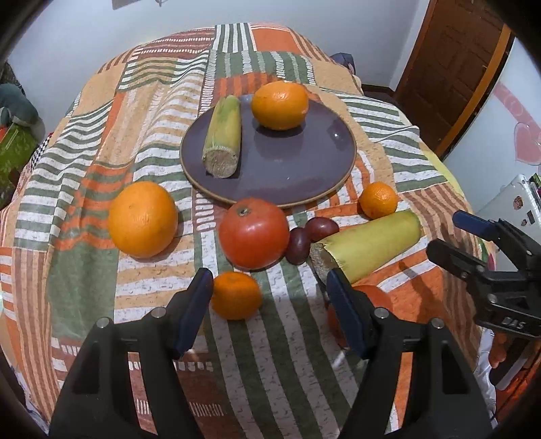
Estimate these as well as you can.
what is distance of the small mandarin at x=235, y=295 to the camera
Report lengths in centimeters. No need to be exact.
Approximately 12 centimeters.
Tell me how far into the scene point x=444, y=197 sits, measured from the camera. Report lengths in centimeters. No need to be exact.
The depth is 21 centimeters.
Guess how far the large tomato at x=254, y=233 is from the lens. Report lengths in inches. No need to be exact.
Looks like 5 inches.
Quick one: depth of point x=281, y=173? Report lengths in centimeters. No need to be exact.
I'd estimate 20 centimeters.
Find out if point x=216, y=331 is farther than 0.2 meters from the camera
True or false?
false
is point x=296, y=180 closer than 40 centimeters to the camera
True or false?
true
